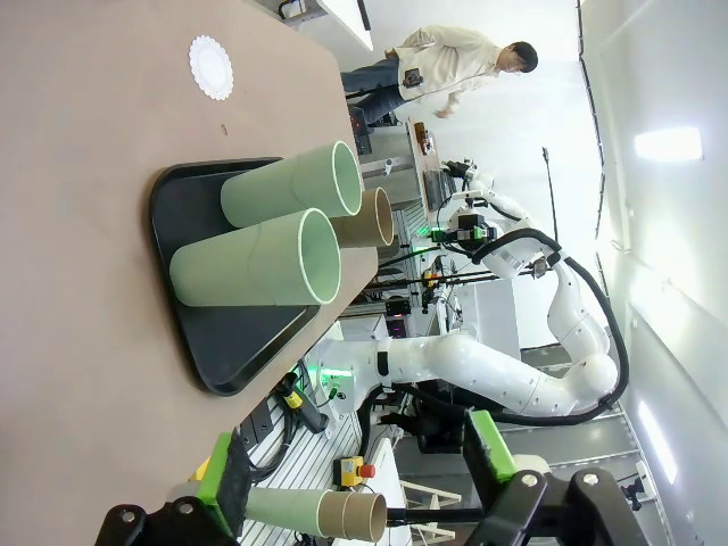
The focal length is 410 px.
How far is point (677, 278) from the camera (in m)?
2.489
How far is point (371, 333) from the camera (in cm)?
229.5
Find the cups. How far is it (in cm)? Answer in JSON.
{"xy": [278, 190], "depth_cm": 44.7}
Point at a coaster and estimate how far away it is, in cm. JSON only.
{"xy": [212, 67], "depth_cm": 47.5}
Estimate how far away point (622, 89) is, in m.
2.705
